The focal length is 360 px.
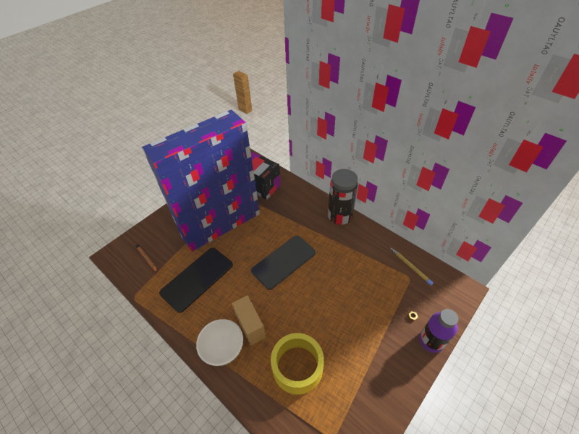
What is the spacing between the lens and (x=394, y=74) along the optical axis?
0.851 meters

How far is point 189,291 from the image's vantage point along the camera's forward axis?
0.785 metres

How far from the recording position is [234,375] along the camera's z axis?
68.0 centimetres

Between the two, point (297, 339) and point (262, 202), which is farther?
point (262, 202)

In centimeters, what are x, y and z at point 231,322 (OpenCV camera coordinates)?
(-11.5, 21.3, 71.6)

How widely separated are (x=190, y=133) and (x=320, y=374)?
1.667 feet

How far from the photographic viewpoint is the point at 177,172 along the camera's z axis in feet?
2.258

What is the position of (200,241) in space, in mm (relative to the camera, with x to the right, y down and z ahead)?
(-213, 58, 857)

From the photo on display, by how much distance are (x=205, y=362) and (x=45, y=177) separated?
2262mm

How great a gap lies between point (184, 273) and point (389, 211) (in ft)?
2.212

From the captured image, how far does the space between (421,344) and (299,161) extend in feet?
2.628

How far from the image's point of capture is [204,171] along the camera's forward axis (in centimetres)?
72.6

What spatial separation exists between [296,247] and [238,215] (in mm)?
165

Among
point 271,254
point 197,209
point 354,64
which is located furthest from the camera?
point 354,64

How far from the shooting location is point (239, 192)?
831 mm

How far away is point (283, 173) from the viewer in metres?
1.030

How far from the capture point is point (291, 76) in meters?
1.088

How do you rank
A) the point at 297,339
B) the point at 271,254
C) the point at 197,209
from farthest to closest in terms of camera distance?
the point at 271,254 → the point at 197,209 → the point at 297,339

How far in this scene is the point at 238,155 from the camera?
75.7cm

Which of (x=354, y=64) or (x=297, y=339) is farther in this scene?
(x=354, y=64)

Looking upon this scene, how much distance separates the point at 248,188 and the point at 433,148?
0.475 m

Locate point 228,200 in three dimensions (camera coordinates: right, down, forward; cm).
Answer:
(-14.1, -3.8, 82.6)

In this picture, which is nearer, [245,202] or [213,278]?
[213,278]
